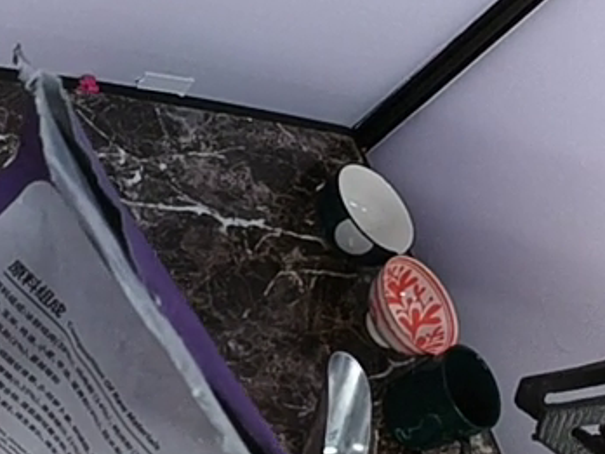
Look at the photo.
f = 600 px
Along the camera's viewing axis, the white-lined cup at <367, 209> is 62.8 cm out.
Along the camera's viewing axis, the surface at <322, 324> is 58.2 cm out.
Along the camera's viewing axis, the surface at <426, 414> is 52.5 cm out.
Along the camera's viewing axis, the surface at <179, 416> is 14.0 cm out.
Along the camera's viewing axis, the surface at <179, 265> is 50.6 cm out.
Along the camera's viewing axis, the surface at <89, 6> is 49.7 cm out.
